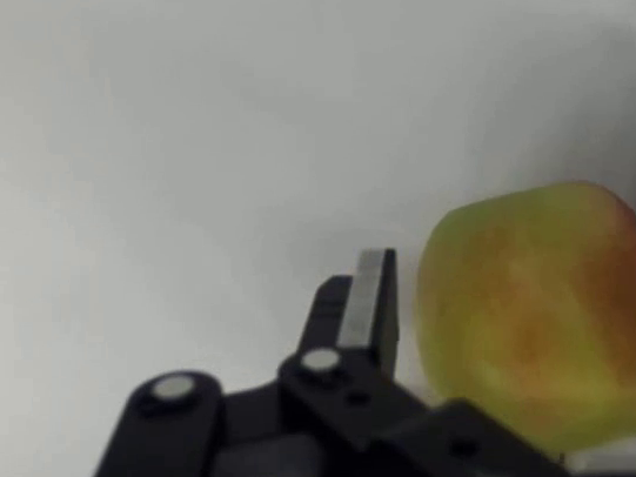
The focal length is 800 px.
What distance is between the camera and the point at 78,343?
0.29 metres

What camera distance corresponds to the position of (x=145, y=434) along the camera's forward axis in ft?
0.35

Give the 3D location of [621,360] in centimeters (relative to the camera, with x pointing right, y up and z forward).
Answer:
(7.0, -2.8, 18.0)

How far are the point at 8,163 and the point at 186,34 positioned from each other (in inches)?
2.93

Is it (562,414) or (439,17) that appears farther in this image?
(439,17)

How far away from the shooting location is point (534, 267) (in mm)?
183

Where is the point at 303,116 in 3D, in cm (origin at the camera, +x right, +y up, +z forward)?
(-0.4, 3.7, 24.4)

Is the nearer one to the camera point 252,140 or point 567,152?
point 567,152

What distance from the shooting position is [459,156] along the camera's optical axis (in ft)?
0.77

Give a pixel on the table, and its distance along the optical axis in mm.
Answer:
(66, 53), 258 mm

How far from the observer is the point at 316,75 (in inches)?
9.40

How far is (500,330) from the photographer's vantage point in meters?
0.18

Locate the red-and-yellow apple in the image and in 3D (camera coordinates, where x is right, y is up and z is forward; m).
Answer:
[549, 320], at (0.053, -0.019, 0.181)

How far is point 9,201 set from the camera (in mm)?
279

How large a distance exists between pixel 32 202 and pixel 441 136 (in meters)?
0.13

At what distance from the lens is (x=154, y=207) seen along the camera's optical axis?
0.872 ft

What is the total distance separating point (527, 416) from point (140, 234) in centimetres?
14.1

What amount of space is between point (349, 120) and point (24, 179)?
108 mm

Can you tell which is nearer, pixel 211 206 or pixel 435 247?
pixel 435 247
